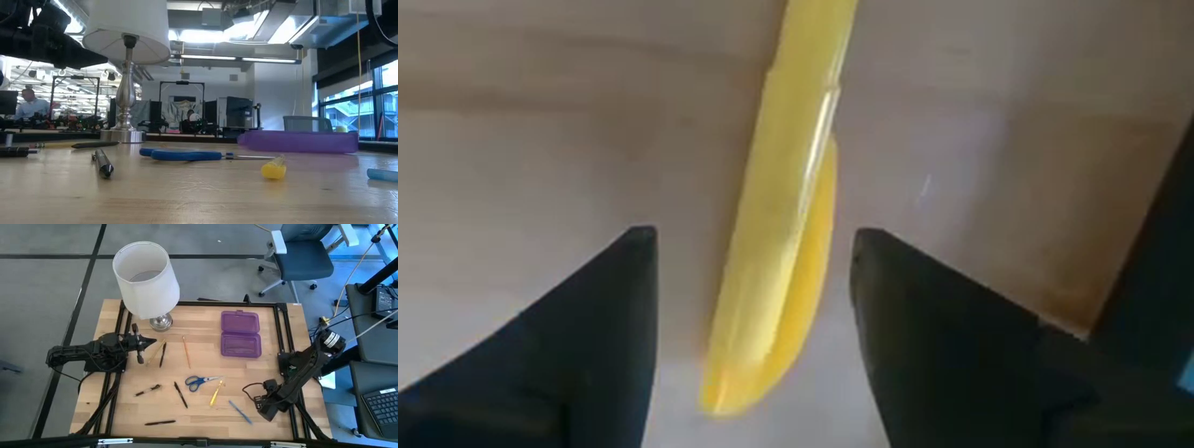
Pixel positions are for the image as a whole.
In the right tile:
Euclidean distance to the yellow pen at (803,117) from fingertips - 2.3 centimetres
